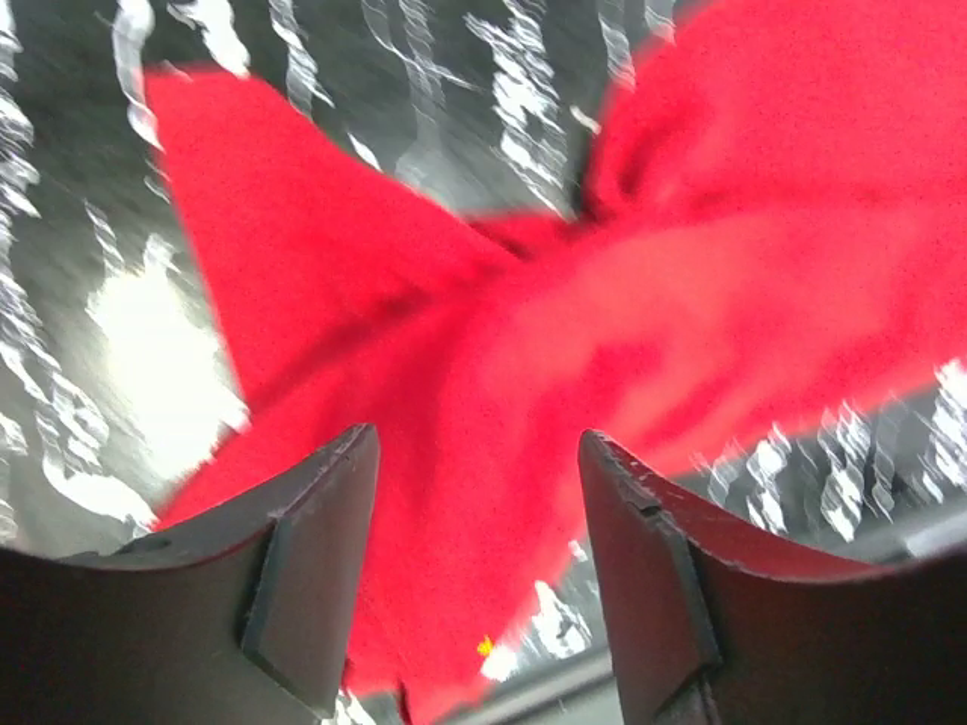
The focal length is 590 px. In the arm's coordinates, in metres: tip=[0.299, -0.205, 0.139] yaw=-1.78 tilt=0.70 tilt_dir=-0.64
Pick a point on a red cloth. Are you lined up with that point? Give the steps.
Red cloth: at (760, 271)
Spot straight below the gripper: (395, 354)
Offset right in the image ~ 0.199 m
Offset up in the image ~ 0.033 m
Image right, in the arm's axes = (cos(yaw), sin(yaw)) = (cos(-1.78), sin(-1.78)) = (-0.208, -0.978)
Image up, in the arm's axes = (-sin(yaw), cos(yaw)) = (0.978, -0.208)
Move = offset right * image right + offset up * image up = 0.199 * (-0.208, -0.978) + 0.033 * (0.978, -0.208) = (-0.009, -0.201) m
Goal = tip + move = (0.299, -0.205) + (-0.009, -0.201) = (0.290, -0.406) m
Distance to move = sqrt((-0.009)**2 + (-0.201)**2) = 0.201 m
Lined up (within 0.02 m)? 0.201 >= 0.02, so no
